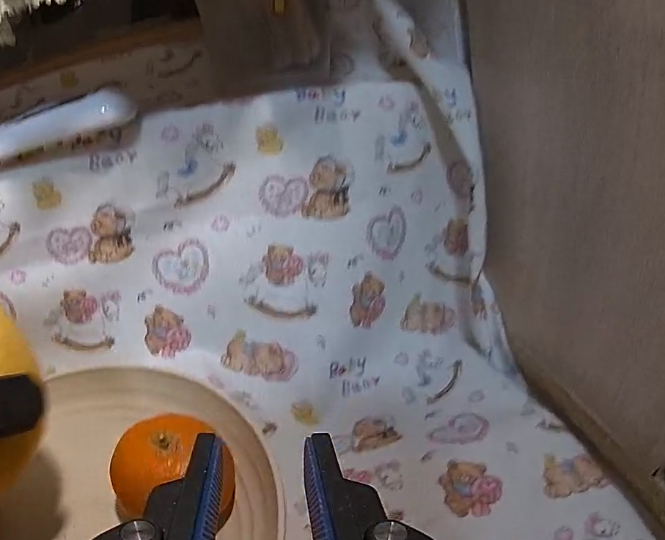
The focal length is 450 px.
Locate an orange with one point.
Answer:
[163,469]

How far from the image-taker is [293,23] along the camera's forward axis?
0.237 m

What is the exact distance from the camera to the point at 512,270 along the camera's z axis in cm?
26.9

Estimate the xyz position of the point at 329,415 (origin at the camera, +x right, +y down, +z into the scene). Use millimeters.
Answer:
(-1, 87, 262)

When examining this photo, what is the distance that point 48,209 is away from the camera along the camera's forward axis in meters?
0.215

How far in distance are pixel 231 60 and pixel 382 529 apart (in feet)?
0.877

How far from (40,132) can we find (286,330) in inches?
7.06

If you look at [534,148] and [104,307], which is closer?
[534,148]

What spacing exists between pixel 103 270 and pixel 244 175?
10.2 cm

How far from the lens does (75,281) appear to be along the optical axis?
23.9 centimetres

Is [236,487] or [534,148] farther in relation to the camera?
[534,148]

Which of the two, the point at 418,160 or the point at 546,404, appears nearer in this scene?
the point at 546,404

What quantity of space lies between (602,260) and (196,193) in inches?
8.77

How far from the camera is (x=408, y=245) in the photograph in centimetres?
29.1

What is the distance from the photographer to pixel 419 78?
0.891ft

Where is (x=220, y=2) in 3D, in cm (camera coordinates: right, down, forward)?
(-6.1, -16.8, 23.7)

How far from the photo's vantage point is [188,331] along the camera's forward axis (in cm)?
26.6

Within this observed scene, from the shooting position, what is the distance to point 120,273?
24.9 centimetres

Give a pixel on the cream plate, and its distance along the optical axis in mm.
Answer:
[262,481], 157 mm
